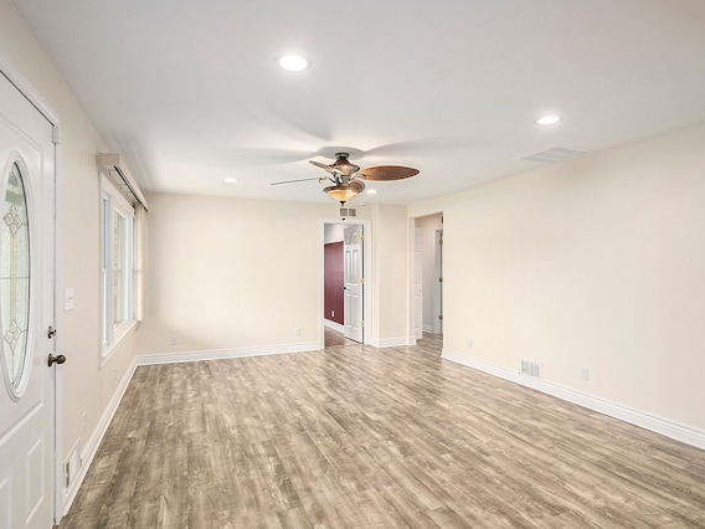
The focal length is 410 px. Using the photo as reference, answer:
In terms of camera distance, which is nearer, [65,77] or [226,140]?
[65,77]

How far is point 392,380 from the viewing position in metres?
5.04

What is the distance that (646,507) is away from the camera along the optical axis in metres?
2.37

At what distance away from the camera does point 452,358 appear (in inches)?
241

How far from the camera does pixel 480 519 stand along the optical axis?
88.9 inches

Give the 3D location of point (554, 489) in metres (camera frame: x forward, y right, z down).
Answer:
(2.56, 1.25, 1.40)

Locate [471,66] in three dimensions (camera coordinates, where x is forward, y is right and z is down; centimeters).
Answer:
(228, 65, -109)

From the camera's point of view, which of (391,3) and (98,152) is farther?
(98,152)

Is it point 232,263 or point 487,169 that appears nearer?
point 487,169

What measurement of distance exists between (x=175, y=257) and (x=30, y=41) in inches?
172

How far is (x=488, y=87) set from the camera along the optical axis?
253 cm

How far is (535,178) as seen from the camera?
4706 mm

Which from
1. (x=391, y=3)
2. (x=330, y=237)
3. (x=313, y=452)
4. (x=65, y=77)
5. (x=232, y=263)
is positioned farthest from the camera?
(x=330, y=237)

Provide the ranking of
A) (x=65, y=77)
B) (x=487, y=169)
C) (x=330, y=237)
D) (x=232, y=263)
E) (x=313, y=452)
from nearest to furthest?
(x=65, y=77), (x=313, y=452), (x=487, y=169), (x=232, y=263), (x=330, y=237)

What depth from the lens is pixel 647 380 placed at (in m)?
3.58

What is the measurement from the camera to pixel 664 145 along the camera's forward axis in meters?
3.44

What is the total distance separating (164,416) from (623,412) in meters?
4.22

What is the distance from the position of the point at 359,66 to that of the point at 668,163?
284 centimetres

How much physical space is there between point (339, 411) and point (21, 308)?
2.81 m

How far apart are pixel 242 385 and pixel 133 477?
2.14m

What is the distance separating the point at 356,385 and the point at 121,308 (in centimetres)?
306

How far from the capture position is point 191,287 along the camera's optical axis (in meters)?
6.16

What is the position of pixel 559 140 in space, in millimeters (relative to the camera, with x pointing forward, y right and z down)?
(3577, 1796, -1072)
